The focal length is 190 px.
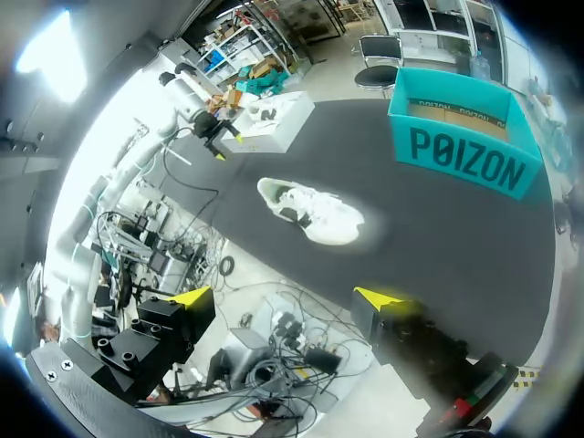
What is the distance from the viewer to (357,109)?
60.2cm

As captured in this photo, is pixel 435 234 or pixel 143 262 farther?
pixel 143 262

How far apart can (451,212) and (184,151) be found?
189.7cm

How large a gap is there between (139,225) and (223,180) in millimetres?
2984

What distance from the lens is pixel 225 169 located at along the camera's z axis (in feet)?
2.941

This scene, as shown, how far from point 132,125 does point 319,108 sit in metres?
1.555

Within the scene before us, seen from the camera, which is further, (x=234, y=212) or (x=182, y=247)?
(x=182, y=247)

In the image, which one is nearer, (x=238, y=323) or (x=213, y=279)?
(x=238, y=323)

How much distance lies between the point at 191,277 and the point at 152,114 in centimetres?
398.1

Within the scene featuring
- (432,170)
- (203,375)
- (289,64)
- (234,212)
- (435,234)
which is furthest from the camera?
(289,64)

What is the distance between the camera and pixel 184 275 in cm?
190.0

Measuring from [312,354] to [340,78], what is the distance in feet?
10.504

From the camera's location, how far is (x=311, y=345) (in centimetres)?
93.3

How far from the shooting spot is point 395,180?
428 mm

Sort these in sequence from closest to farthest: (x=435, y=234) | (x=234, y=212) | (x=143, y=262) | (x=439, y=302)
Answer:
(x=439, y=302) < (x=435, y=234) < (x=234, y=212) < (x=143, y=262)

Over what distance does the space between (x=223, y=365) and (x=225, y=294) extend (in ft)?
2.481

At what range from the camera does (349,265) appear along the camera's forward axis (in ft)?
1.355

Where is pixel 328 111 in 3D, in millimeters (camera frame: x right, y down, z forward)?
(172, -443, 679)

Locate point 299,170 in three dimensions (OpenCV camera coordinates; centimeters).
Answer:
(4.6, -16.8, 61.9)

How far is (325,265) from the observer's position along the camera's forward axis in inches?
17.50

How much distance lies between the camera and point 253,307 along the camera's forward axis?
1.380 m

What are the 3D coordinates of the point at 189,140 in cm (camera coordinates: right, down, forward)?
(-96.3, -81.1, 163.6)

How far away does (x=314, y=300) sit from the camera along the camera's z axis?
1074mm
